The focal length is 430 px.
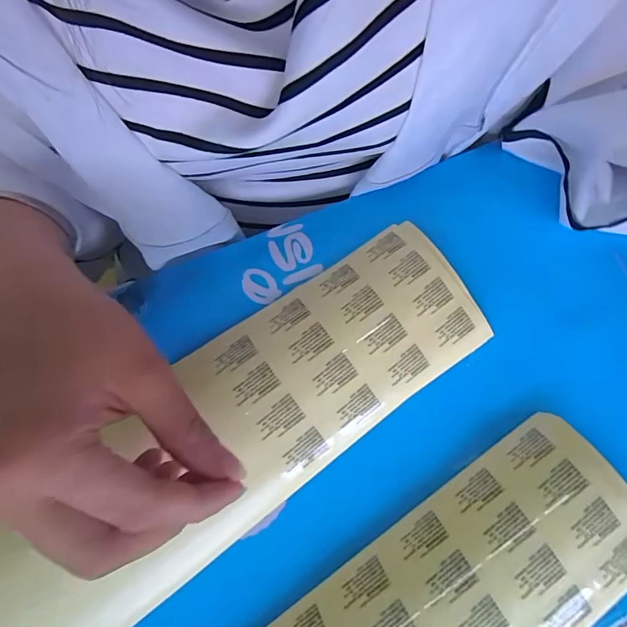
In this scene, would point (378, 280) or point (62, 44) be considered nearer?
point (62, 44)

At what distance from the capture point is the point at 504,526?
220mm

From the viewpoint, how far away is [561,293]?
0.299 metres

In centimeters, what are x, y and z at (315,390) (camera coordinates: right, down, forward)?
(0.3, 4.3, 25.2)

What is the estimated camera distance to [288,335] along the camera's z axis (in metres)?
0.261

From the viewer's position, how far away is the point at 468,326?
0.260m

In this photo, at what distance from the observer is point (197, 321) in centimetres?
28.1

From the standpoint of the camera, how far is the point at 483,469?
0.240 metres

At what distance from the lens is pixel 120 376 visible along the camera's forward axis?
181 millimetres

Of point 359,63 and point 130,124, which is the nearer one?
point 359,63

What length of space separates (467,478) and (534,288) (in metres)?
0.155

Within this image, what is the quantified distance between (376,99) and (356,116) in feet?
0.039

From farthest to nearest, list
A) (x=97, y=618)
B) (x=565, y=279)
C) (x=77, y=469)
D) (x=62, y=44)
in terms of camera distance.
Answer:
(x=565, y=279), (x=97, y=618), (x=62, y=44), (x=77, y=469)

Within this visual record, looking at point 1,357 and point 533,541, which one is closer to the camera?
point 1,357

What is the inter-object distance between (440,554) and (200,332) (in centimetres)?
18.3

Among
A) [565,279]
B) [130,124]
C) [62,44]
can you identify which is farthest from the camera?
[565,279]

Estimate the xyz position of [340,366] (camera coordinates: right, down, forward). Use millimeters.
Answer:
(17, 29, 253)

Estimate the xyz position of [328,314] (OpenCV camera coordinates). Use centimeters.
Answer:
(1.1, -0.1, 26.1)

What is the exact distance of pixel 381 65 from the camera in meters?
0.183

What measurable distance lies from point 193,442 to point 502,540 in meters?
0.161

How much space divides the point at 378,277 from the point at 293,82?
123mm

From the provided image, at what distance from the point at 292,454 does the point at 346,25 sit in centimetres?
21.1

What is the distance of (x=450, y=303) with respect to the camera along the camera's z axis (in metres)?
0.259
